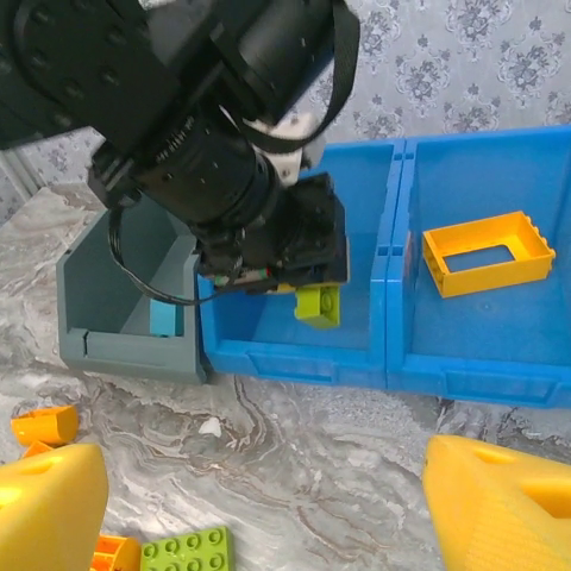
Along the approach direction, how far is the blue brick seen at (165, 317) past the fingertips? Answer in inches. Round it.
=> Estimated 14 in.
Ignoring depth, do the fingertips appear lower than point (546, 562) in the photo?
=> No.
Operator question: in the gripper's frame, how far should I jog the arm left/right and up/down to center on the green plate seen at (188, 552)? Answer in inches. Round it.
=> It's 2 in left and 9 in down in the gripper's frame.
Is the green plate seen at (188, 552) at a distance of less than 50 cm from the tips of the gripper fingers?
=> Yes
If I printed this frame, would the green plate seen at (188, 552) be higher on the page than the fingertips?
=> No.
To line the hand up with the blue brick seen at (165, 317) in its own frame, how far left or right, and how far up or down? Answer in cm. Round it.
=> The sideways and vertical offset from the gripper's axis to the blue brick seen at (165, 317) is 10 cm left and 16 cm down.
